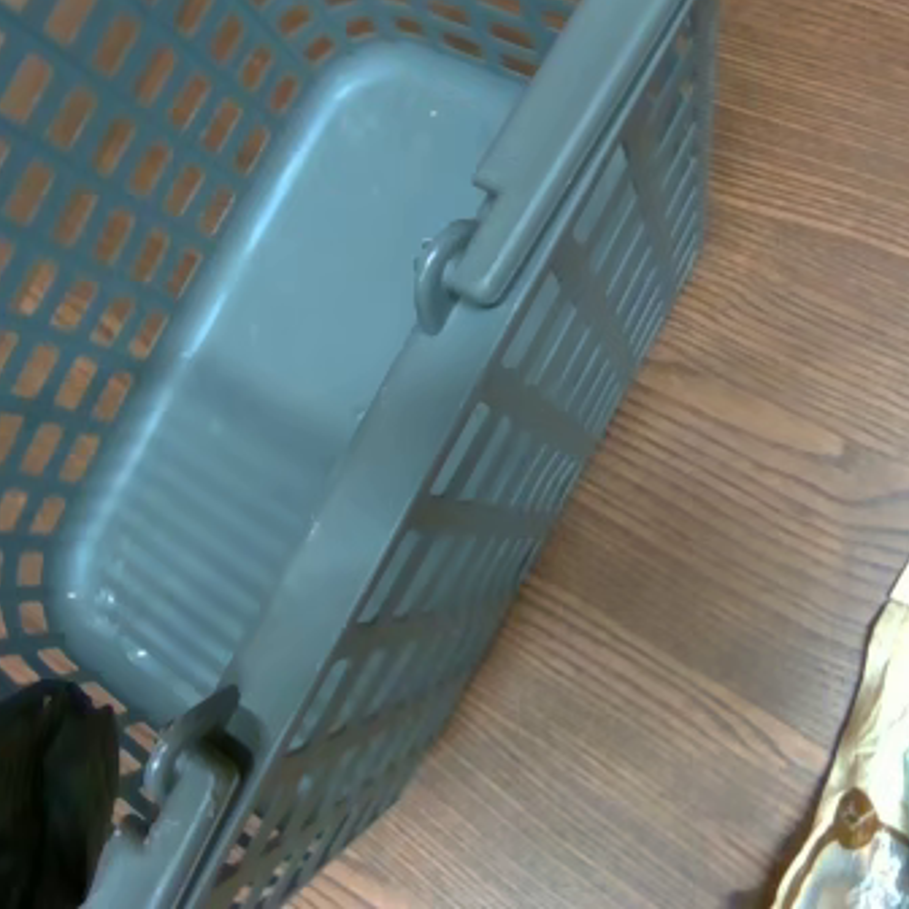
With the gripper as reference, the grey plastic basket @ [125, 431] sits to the left.
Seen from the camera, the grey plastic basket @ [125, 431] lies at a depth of 46 cm.
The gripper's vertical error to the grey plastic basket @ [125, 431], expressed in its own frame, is 14 cm down.
